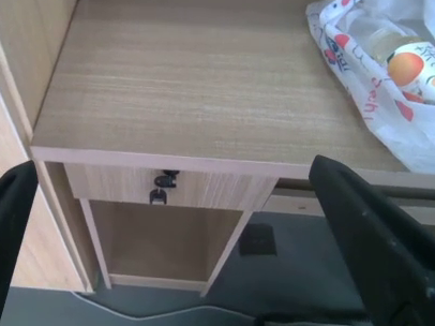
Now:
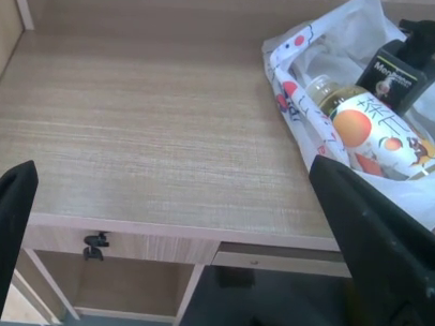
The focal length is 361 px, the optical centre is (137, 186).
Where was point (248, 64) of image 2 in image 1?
[292, 28]
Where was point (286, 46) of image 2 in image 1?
[334, 6]
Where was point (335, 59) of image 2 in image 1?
[375, 21]
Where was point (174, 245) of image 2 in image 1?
[231, 188]
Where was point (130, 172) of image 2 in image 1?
[196, 118]
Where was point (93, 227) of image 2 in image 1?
[164, 166]
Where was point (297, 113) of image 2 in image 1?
[347, 63]
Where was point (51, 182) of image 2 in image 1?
[125, 126]
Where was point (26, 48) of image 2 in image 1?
[83, 15]
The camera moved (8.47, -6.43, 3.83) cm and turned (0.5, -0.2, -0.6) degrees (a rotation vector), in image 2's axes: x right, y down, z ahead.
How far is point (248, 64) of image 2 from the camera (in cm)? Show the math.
Match in image 1: (292, 28)
Lens distortion: small
Corrected for the turn = (292, 28) rotated by (-0.5, 0.2, 0.6) degrees = (295, 33)
Parallax in x = 295 − 248 = 47 px
Pixels from centre = 295 − 137 = 158 px
Depth = (focal length × move right − pixels from centre × move ahead) ÷ parallax = (361 × 8.47 − 158 × 3.83) ÷ 47 = (3057.67 − 605.14) ÷ 47 = 2452.53 ÷ 47 = 52.2 cm
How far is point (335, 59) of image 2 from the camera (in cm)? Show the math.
Match in image 1: (375, 21)
Lens distortion: small
Corrected for the turn = (375, 21) rotated by (-0.5, 0.2, 0.6) degrees = (378, 27)
Parallax in x = 378 − 335 = 43 px
Pixels from centre = 378 − 137 = 241 px
Depth = (focal length × move right − pixels from centre × move ahead) ÷ parallax = (361 × 8.47 − 241 × 3.83) ÷ 43 = (3057.67 − 923.03) ÷ 43 = 2134.64 ÷ 43 = 49.6 cm
